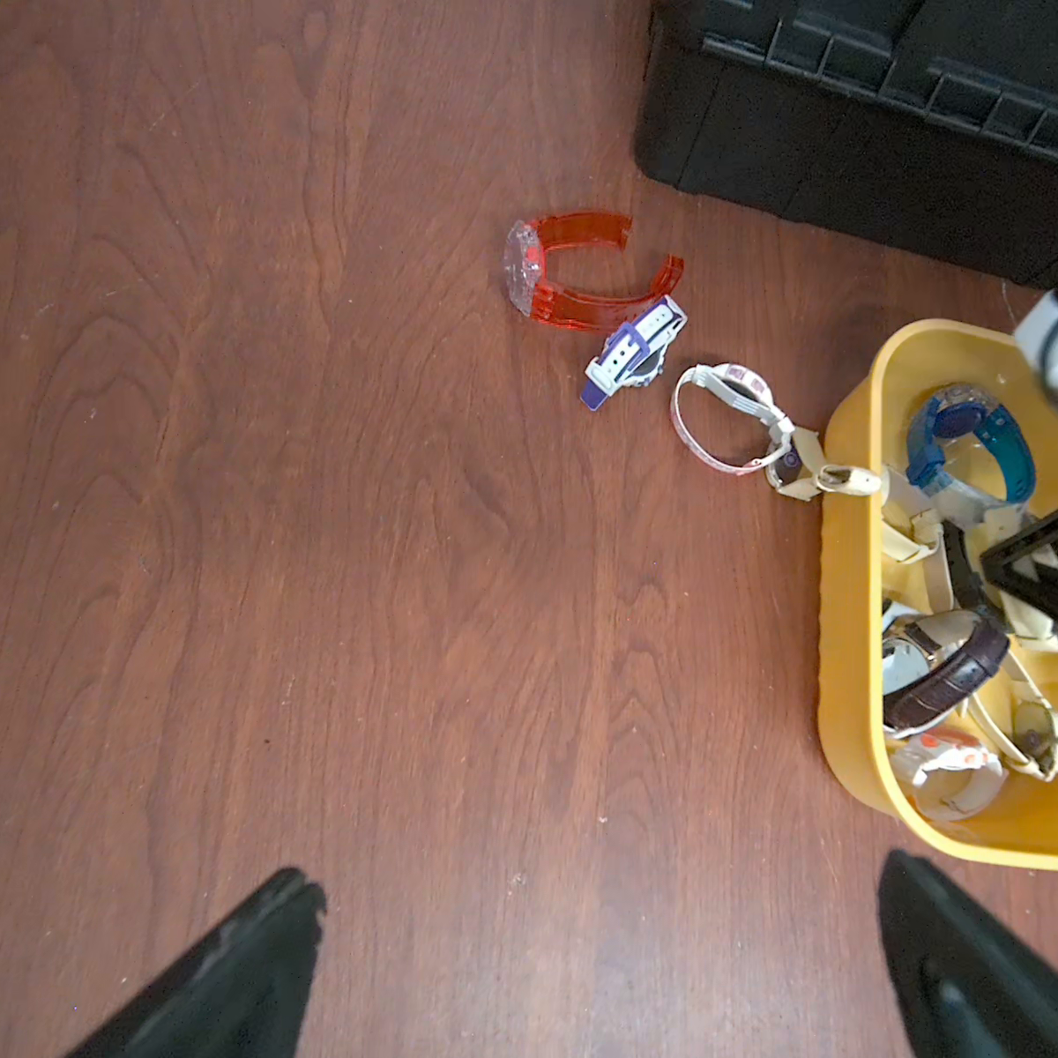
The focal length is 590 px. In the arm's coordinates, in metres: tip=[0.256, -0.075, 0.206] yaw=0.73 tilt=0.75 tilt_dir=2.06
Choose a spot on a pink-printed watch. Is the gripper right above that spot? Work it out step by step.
Pink-printed watch: pixel (726, 423)
Going straight down, the gripper lands at: (519, 760)
Error right in the image ≈ 0.114 m
Error up in the image ≈ 0.174 m
Image right, in the arm's axes = (cos(yaw), sin(yaw)) = (cos(0.73), sin(0.73)) = (0.745, 0.667)
Image up, in the arm's axes = (-sin(yaw), cos(yaw)) = (-0.667, 0.745)
Move = error right * image right + error up * image up = 0.114 * (0.745, 0.667) + 0.174 * (-0.667, 0.745) = (-0.031, 0.206) m
New position = tip + move = (0.256, -0.075) + (-0.031, 0.206) = (0.225, 0.131) m
Length of the move = sqrt((-0.031)^2 + 0.206^2) = 0.208 m
Lined up (within 0.02 m)? 0.208 >= 0.02, so no
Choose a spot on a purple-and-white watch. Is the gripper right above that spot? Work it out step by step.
Purple-and-white watch: pixel (634, 352)
Going straight down, the gripper lands at: (519, 760)
Error right in the image ≈ 0.048 m
Error up in the image ≈ 0.188 m
Image right, in the arm's axes = (cos(yaw), sin(yaw)) = (cos(0.73), sin(0.73)) = (0.745, 0.667)
Image up, in the arm's axes = (-sin(yaw), cos(yaw)) = (-0.667, 0.745)
Move = error right * image right + error up * image up = 0.048 * (0.745, 0.667) + 0.188 * (-0.667, 0.745) = (-0.090, 0.172) m
New position = tip + move = (0.256, -0.075) + (-0.090, 0.172) = (0.166, 0.097) m
Length of the move = sqrt((-0.090)^2 + 0.172^2) = 0.194 m
Lined up (within 0.02 m)? 0.194 >= 0.02, so no
